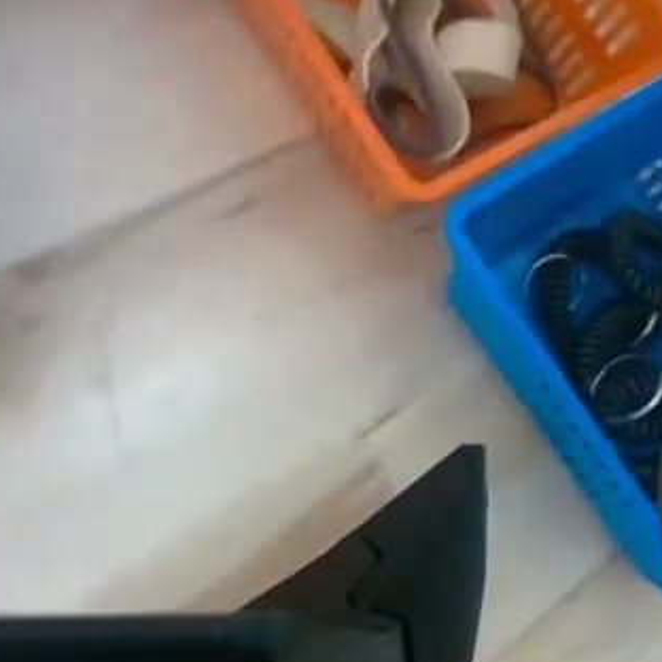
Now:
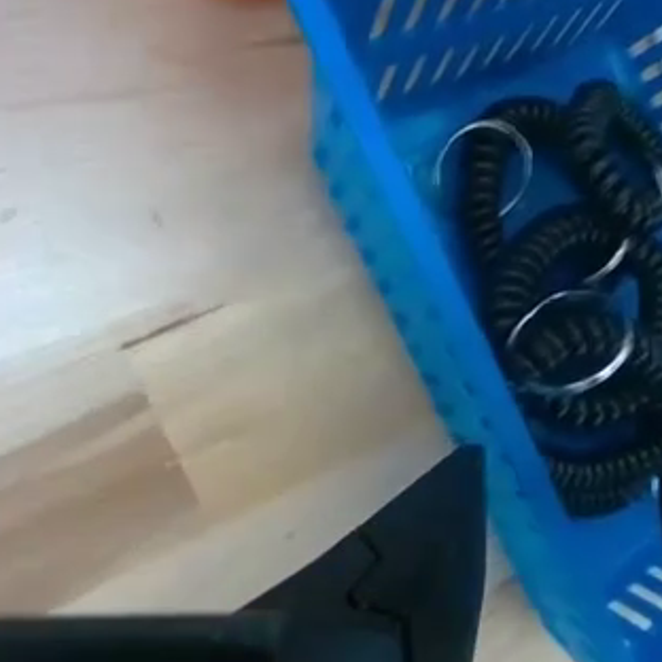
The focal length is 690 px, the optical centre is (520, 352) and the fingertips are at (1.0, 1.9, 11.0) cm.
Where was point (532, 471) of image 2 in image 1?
[619, 472]
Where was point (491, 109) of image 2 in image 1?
[553, 243]
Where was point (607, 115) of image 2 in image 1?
[629, 233]
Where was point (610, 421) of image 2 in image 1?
out of view
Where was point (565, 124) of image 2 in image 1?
[603, 244]
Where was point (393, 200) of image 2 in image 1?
[505, 320]
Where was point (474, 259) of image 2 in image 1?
[559, 343]
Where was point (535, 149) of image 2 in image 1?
[586, 263]
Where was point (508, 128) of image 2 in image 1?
[566, 256]
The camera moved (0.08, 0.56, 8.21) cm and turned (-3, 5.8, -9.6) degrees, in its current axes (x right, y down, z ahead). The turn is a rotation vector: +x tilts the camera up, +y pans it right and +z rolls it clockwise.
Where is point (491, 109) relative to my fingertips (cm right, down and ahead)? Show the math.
Match in image 1: (553, 243)
Lens distortion: small
With the camera's turn undone = (553, 243) rotated by (3, -5.8, 9.6) degrees = (504, 207)
Disparity in y = 207 - 109 = 98 px
Pixels from centre = 207 - 352 = -145 px
Depth = (focal length * move down - pixels from centre * move ahead) / disparity = (690 * 0.56 - (-145) * 8.21) / 98 = (386.4 - (-1190.45)) / 98 = 1576.85 / 98 = 16.1 cm
Right of the camera = (x - centre x) * depth / focal length = (491 - 520) * 16.1 / 690 = -0.7 cm
Down from the camera = (y - centre y) * depth / focal length = (109 - 352) * 16.1 / 690 = -5.7 cm
Offset = (right, down, depth) - fingertips = (-0.7, -5.7, 16.1) - (1.0, 1.9, 11.0) = (-1.7, -7.6, 5.1) cm
If I closed now, would that point be between the fingertips? no
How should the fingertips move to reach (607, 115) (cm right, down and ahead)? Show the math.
Match in image 1: (629, 233)
Lens distortion: small
With the camera's turn undone = (629, 233) rotated by (3, -5.8, 9.6) degrees = (581, 211)
Disparity in y = 211 - 115 = 96 px
Pixels from centre = 211 - 352 = -141 px
Depth = (focal length * move down - pixels from centre * move ahead) / disparity = (690 * 0.56 - (-141) * 8.21) / 96 = (386.4 - (-1157.61)) / 96 = 1544.01 / 96 = 16.1 cm
Right of the camera = (x - centre x) * depth / focal length = (607 - 520) * 16.1 / 690 = 2.0 cm
Down from the camera = (y - centre y) * depth / focal length = (115 - 352) * 16.1 / 690 = -5.5 cm
Offset = (right, down, depth) - fingertips = (2.0, -5.5, 16.1) - (1.0, 1.9, 11.0) = (1.0, -7.4, 5.1) cm
If I closed now, would that point be between the fingertips? no
